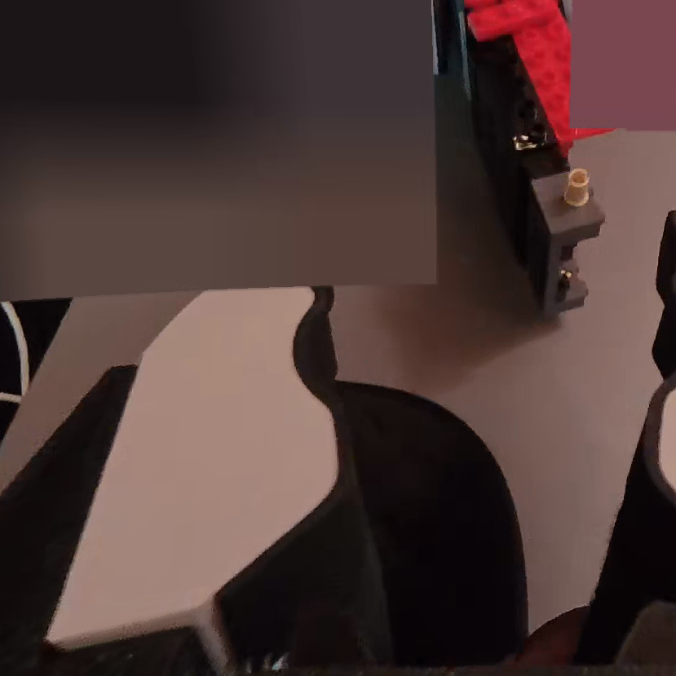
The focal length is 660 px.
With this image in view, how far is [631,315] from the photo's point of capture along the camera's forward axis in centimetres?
18.9

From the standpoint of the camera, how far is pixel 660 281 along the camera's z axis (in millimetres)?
123

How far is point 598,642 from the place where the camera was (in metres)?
0.15

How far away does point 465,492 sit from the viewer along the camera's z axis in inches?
6.34

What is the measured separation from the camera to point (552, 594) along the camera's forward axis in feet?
0.54

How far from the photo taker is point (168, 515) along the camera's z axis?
7.9 cm

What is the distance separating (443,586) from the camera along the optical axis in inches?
5.99

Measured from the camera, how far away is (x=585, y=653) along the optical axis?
154mm
